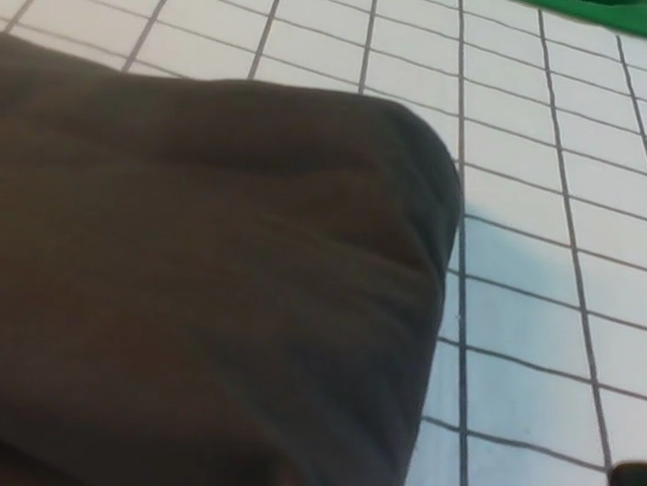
Which lies at a shorter distance from the camera: the surface at (595, 68) or the surface at (198, 393)?
[a] the surface at (595, 68)
[b] the surface at (198, 393)
b
I'd like to know which is nearer the camera: the surface at (92, 11) or the surface at (317, 424).
[a] the surface at (92, 11)
[b] the surface at (317, 424)
b
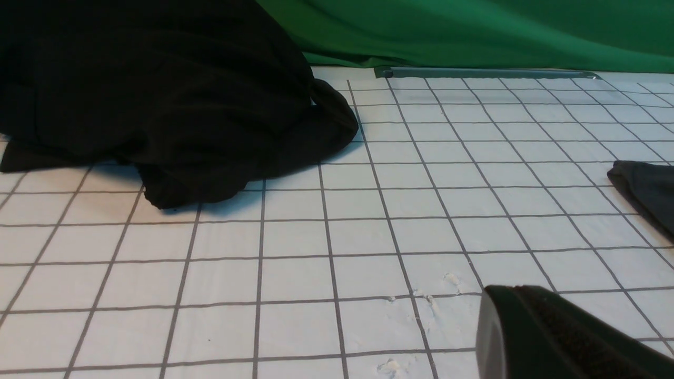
Which lies at a shorter distance from the camera: the surface at (243, 111) or the surface at (138, 360)?
[a] the surface at (243, 111)
[b] the surface at (138, 360)
b
I'd like to know which is nearer the camera: the surface at (573, 359) or the surface at (347, 75).
[a] the surface at (573, 359)
[b] the surface at (347, 75)
a
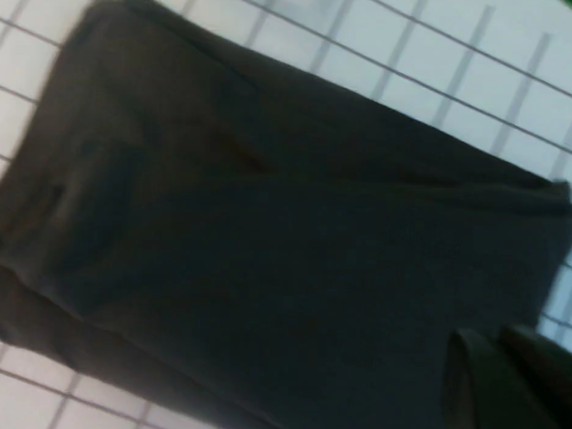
Which lies at a shorter distance from the camera: the surface at (401, 89) or the surface at (85, 287)?
[a] the surface at (401, 89)
[b] the surface at (85, 287)
b
I'd like to know which is nearer the camera: the surface at (38, 120) or the surface at (570, 172).
[a] the surface at (38, 120)
[b] the surface at (570, 172)
a
